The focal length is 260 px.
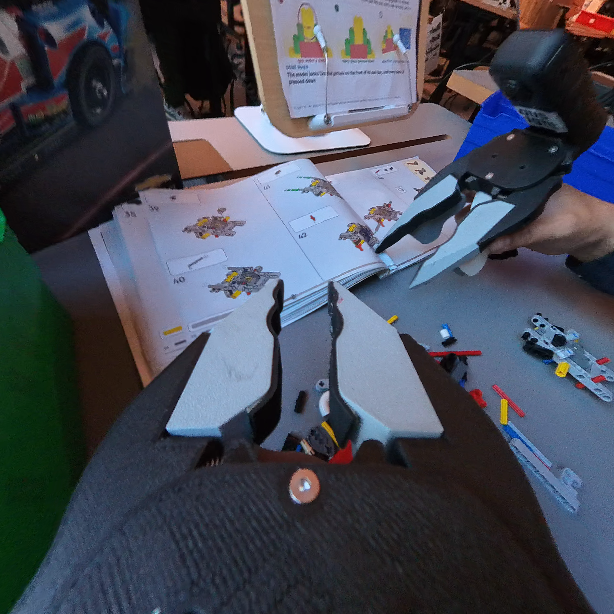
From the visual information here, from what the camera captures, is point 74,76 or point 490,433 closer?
point 490,433

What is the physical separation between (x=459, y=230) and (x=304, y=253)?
0.147 m

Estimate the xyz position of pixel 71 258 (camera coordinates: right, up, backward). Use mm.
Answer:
(-217, 44, -238)

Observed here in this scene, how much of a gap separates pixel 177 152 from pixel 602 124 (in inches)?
17.90

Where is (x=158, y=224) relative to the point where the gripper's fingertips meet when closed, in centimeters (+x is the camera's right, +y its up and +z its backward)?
(-16.1, 7.4, -12.8)

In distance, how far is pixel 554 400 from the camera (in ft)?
0.803

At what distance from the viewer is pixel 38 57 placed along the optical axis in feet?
0.572

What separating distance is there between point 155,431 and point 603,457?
1.139ft

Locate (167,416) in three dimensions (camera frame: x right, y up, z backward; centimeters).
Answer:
(-3.6, -2.8, -6.6)

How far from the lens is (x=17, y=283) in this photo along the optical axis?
0.137 metres

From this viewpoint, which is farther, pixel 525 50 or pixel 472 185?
pixel 472 185

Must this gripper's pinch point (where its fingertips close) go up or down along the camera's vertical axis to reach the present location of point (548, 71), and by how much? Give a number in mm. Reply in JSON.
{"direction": "up", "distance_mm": 129}

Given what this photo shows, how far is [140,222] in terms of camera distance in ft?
0.915

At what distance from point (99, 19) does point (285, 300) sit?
24.6 centimetres

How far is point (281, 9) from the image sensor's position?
27.5 cm

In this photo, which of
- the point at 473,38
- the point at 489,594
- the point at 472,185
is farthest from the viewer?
the point at 473,38

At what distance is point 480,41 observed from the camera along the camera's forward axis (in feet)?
9.086

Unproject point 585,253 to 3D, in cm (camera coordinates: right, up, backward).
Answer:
(29.3, 5.6, -27.2)

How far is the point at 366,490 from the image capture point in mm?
49

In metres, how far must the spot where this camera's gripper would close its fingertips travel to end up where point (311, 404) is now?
0.105

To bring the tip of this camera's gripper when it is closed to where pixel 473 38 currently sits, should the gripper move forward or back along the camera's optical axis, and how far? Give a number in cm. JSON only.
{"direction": "forward", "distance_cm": 260.0}

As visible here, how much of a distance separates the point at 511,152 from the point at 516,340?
0.187 m

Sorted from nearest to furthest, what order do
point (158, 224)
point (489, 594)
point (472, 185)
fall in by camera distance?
point (489, 594) → point (472, 185) → point (158, 224)

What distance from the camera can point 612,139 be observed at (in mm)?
483

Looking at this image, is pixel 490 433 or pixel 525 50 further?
pixel 525 50

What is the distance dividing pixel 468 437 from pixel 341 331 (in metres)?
0.048

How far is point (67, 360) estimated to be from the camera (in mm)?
175
